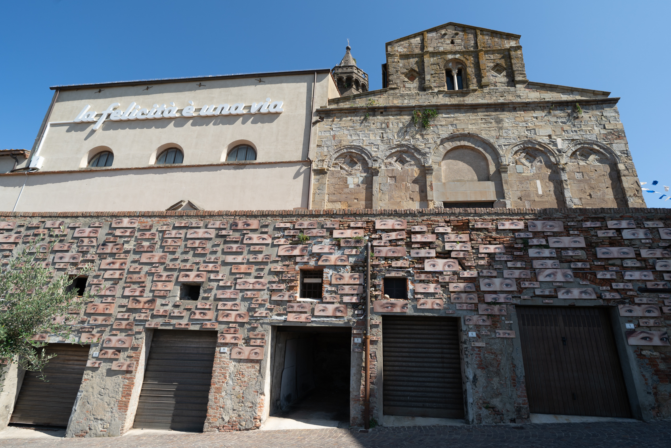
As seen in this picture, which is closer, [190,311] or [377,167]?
[190,311]

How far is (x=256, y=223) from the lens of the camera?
8.58 m

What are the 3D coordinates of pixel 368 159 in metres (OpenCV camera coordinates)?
(1.20, -2.29, 12.86)

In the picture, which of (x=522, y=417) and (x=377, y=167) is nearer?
(x=522, y=417)

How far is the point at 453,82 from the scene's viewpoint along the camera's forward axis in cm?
1400

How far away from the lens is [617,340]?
6996 mm

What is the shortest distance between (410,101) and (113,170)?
11.5m

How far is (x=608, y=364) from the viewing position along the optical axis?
6.95 metres

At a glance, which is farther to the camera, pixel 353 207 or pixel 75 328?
pixel 353 207

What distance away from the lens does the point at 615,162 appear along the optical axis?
11.7 m

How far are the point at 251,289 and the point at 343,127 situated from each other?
25.2 feet

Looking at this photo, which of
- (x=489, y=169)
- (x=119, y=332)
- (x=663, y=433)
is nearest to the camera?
(x=663, y=433)

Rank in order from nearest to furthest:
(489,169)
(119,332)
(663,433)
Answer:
(663,433)
(119,332)
(489,169)

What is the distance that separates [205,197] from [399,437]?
10.0 metres

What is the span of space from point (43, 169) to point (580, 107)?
20.2 meters

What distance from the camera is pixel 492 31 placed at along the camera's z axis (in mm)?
14238

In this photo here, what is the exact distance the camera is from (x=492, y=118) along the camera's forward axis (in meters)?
12.7

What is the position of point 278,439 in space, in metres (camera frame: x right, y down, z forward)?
(-1.00, 3.80, 6.62)

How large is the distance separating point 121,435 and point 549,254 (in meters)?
9.29

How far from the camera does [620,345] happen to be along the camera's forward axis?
6923mm

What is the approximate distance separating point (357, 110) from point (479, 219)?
7357 millimetres

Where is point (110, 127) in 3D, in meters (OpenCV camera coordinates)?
(-8.95, -3.86, 14.87)

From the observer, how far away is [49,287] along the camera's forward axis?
6.99 meters
